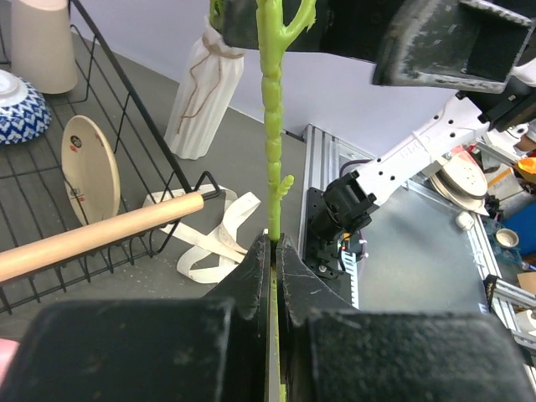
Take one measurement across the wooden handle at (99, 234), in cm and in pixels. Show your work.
Real size ≈ 1.9 cm
Opposite edges: (95, 222), (103, 246)
Size in the image = √((103 − 95)² + (246 − 222)²) = 25 px
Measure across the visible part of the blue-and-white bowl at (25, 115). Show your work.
Real size ≈ 8.3 cm
Opposite edges: (25, 81), (25, 141)
Size in the image = 141 − 81 = 60 px
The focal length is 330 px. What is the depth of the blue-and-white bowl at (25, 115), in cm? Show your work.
Distance = focal length × real size / size in the image = 330 × 8.3 / 60 = 45.7 cm
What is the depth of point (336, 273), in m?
0.591
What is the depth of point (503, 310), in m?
0.756
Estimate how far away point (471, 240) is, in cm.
87.3
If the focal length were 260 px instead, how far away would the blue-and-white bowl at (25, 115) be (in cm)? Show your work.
Distance = focal length × real size / size in the image = 260 × 8.3 / 60 = 36.0 cm
